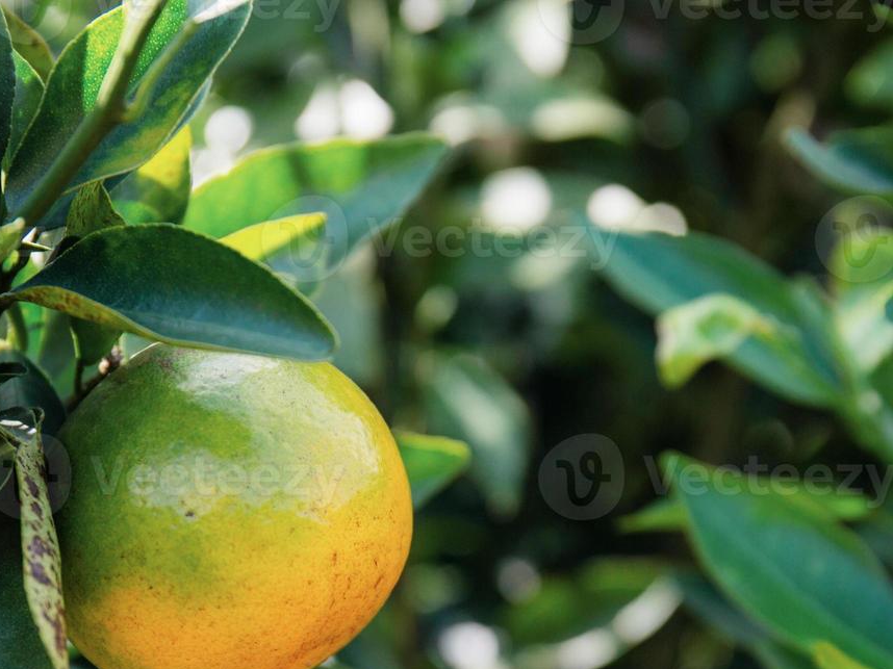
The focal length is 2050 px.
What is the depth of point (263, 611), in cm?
38.8
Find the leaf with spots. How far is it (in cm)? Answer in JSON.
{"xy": [41, 554], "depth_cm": 35.5}
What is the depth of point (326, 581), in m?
0.392
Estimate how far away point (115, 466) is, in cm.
39.1
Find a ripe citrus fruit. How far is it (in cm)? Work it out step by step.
Location: (226, 520)
Edge pixels: (91, 661), (357, 388)
Size in the image = sqrt((357 - 91)^2 + (661 - 388)^2) = 381 px
True size: about 7.2 cm
Depth = focal length * true size / size in the image = 2050 * 7.2 / 381 = 38.7 cm
